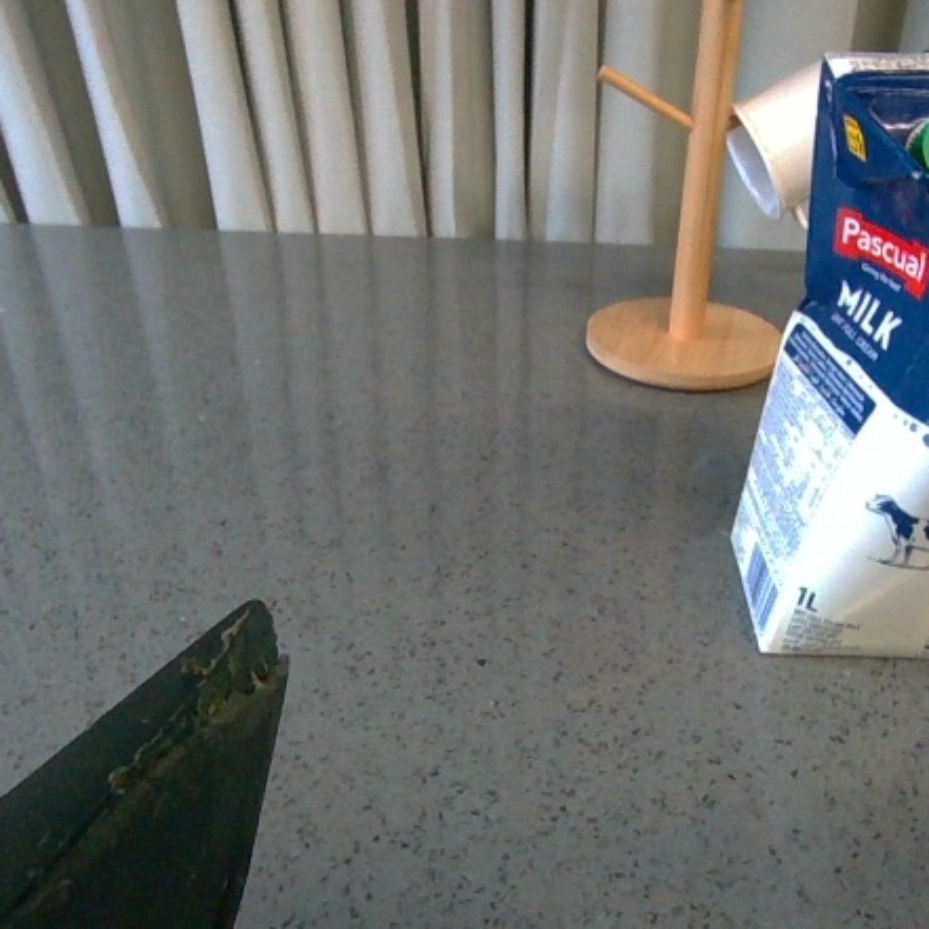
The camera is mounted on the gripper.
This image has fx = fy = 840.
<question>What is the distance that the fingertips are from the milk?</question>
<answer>Estimated at 0.185 meters.</answer>
